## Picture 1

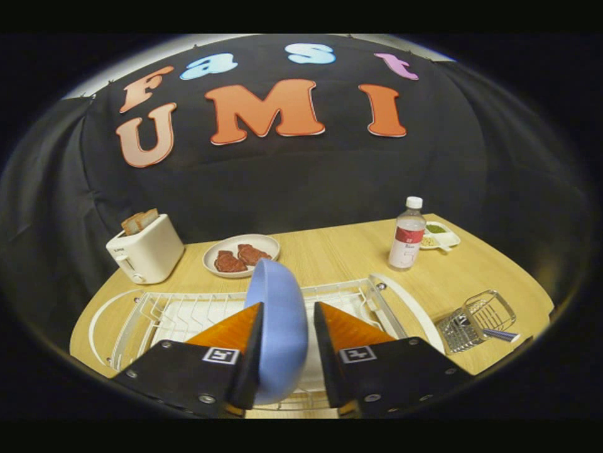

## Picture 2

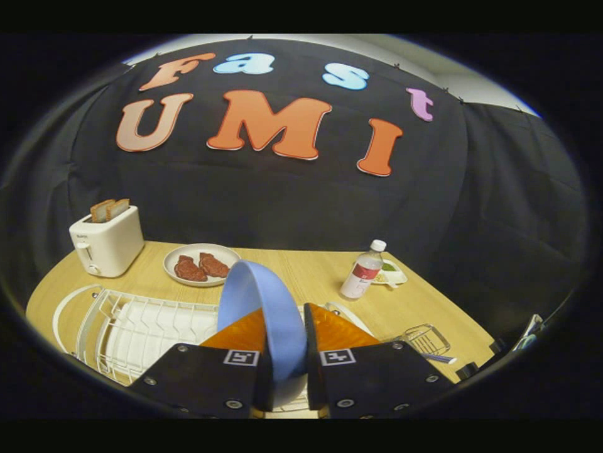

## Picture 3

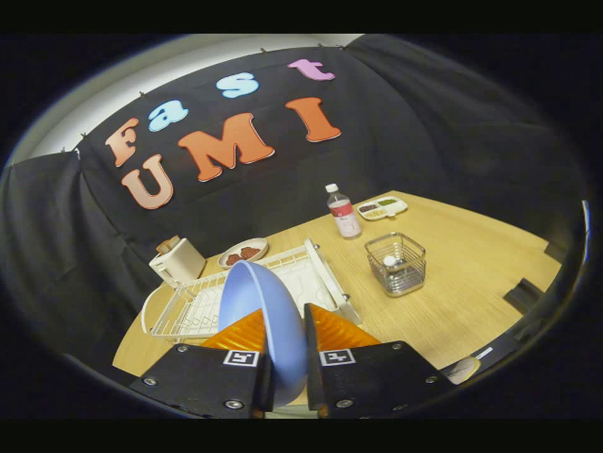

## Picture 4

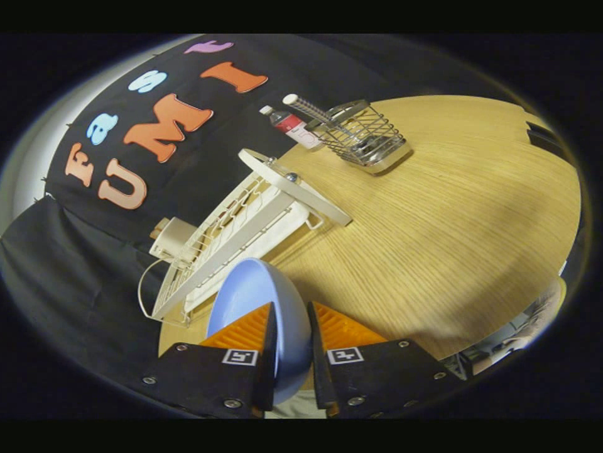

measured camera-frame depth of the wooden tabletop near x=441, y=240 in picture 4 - 129 mm
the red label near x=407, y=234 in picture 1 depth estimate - 361 mm
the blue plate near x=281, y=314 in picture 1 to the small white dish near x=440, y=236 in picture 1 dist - 553 mm
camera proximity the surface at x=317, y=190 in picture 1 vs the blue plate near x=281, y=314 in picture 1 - the blue plate near x=281, y=314 in picture 1
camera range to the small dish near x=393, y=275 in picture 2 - 594 mm
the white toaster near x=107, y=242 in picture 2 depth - 284 mm
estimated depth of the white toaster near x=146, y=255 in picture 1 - 365 mm
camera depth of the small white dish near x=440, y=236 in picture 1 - 486 mm
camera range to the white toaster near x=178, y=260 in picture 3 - 596 mm
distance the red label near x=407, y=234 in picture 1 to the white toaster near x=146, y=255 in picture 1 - 556 mm
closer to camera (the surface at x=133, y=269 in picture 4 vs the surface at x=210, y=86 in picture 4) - the surface at x=210, y=86 in picture 4
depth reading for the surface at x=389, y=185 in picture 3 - 864 mm
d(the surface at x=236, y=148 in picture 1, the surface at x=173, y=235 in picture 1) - 350 mm
